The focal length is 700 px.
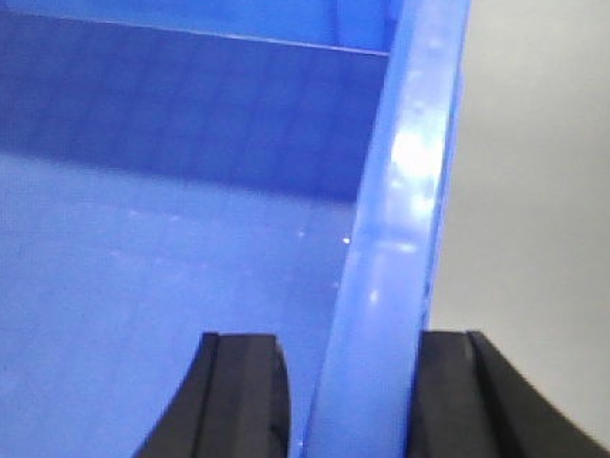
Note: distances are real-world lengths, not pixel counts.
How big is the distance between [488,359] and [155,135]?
0.843 ft

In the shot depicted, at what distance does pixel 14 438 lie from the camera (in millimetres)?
281

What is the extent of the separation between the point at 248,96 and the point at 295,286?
0.10 m

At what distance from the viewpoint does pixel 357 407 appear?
0.11m

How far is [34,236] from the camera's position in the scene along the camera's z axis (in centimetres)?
32.3

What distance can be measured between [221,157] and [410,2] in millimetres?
173

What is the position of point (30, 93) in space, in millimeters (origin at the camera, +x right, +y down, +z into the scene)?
(-139, -69, 363)

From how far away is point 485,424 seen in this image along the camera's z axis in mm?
97

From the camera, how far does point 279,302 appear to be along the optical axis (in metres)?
0.30

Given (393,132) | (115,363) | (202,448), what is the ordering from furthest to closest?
(115,363) → (393,132) → (202,448)

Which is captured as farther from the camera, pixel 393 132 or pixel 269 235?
pixel 269 235

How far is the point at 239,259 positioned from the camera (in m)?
0.31

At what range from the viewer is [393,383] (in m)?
0.11

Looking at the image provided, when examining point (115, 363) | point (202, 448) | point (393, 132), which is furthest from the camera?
point (115, 363)

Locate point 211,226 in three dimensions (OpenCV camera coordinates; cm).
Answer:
(-4.2, -0.1, 31.6)

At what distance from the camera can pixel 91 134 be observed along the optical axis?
13.43 inches

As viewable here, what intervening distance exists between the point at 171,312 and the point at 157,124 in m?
0.10

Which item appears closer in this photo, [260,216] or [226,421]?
[226,421]

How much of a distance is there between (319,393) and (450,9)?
0.331 feet

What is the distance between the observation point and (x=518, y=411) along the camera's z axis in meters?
0.09

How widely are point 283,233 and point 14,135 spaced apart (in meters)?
0.14

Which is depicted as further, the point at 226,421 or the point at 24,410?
the point at 24,410

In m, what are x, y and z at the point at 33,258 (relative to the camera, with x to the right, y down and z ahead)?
(-0.117, 0.012, 0.312)
